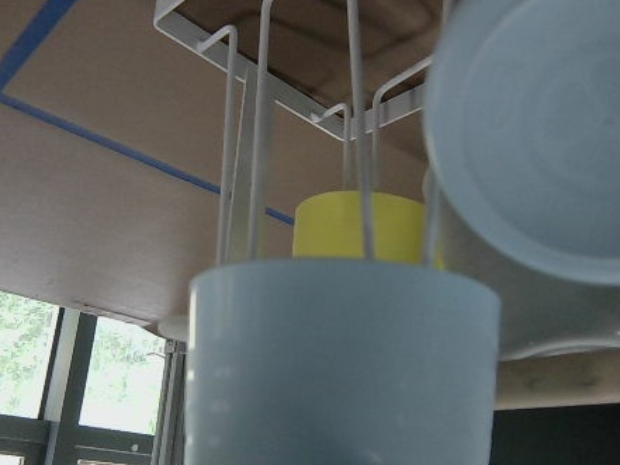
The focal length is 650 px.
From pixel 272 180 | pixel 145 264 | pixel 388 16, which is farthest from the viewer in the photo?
pixel 145 264

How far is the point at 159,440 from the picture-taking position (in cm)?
79.8

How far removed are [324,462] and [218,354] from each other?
25 mm

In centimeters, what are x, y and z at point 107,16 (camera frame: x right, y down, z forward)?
(-9.4, -10.0, 29.9)

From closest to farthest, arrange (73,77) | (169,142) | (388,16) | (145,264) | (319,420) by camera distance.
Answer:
(319,420)
(388,16)
(73,77)
(169,142)
(145,264)

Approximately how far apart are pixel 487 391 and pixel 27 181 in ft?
1.382

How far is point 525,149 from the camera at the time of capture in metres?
0.106

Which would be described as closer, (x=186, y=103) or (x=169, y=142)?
(x=186, y=103)

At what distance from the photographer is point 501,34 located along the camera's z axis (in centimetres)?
10.0

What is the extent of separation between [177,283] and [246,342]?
56.4 cm

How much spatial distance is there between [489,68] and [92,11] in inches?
9.61

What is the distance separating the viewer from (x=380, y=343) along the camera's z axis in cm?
10.1

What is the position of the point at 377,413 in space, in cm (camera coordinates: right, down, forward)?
(1.0, 2.8, 10.0)

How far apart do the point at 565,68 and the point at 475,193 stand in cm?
2.4

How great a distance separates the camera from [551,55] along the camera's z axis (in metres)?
0.098

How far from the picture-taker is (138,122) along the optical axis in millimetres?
381

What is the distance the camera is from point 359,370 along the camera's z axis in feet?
0.329

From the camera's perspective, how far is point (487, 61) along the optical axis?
0.102 m

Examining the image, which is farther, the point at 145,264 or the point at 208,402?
the point at 145,264

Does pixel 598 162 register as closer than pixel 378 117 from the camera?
Yes

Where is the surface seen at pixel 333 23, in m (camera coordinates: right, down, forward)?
(0.011, -0.095, 0.297)

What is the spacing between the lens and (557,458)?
0.545 meters

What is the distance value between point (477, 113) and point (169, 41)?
240 millimetres
